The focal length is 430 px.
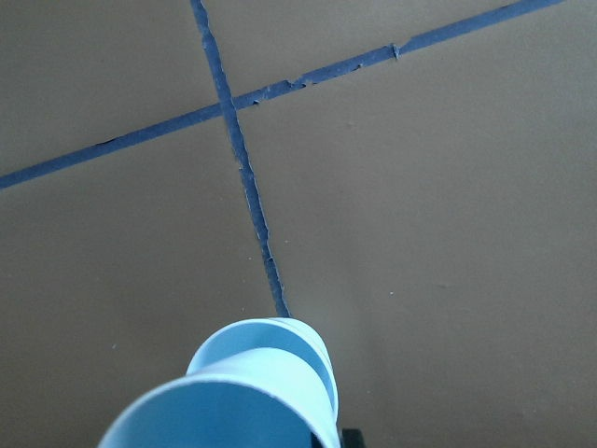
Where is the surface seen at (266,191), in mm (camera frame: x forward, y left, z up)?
(302, 23, 22)

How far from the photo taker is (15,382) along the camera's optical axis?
1.036 feet

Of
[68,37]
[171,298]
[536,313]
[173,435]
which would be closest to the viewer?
[173,435]

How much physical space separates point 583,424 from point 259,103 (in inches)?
11.75

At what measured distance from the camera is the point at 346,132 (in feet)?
0.977

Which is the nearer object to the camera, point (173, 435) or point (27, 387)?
point (173, 435)

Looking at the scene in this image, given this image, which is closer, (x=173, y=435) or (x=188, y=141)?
(x=173, y=435)

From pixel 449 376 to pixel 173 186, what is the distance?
0.228m

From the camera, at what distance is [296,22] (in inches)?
12.11

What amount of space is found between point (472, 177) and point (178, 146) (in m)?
0.205

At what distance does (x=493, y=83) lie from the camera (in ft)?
0.945

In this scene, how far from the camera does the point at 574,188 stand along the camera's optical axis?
27.8cm

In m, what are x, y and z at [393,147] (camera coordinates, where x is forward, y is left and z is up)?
(0.293, -0.064, 0.051)

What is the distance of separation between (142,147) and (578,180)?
299mm

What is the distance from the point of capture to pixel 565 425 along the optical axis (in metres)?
0.271

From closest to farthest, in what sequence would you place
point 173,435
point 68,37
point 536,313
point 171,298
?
1. point 173,435
2. point 536,313
3. point 171,298
4. point 68,37

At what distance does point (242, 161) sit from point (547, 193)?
0.204 metres

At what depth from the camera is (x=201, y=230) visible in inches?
12.04

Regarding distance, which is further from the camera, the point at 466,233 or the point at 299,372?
the point at 466,233

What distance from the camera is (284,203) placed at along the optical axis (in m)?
0.300

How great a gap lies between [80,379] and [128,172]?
154 millimetres

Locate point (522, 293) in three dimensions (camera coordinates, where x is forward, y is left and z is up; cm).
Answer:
(27.9, -14.4, -4.6)

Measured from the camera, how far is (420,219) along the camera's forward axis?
28.9 centimetres
